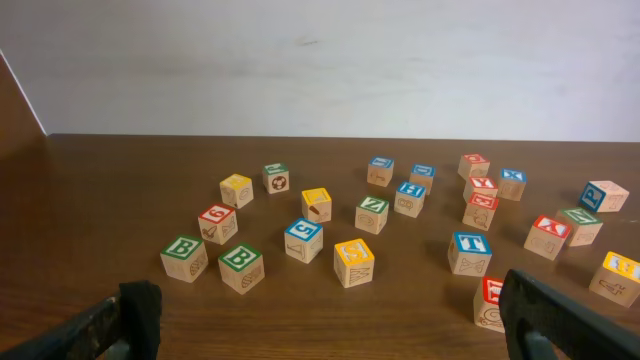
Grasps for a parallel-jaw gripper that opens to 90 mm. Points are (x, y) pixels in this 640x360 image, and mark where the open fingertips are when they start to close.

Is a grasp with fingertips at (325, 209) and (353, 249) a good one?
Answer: No

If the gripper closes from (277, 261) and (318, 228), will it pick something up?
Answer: Yes

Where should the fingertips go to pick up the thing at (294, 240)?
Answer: [[276, 251], [332, 249]]

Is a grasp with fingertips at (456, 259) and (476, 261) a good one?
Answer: No

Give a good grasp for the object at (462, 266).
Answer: [[439, 258], [493, 262]]

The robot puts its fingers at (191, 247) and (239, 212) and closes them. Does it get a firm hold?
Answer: Yes

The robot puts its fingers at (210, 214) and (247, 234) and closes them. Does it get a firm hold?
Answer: Yes

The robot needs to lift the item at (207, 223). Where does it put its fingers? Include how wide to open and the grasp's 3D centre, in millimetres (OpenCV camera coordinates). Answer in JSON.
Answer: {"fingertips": [[188, 233], [250, 227]], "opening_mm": 70, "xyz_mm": [-116, 57, 374]}

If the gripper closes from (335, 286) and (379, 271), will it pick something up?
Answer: Yes

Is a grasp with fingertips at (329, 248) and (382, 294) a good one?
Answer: Yes

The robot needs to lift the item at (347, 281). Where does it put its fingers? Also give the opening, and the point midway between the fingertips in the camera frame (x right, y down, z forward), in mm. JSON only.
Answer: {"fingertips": [[327, 277], [376, 263]], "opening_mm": 53, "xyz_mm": [32, 88, 322]}

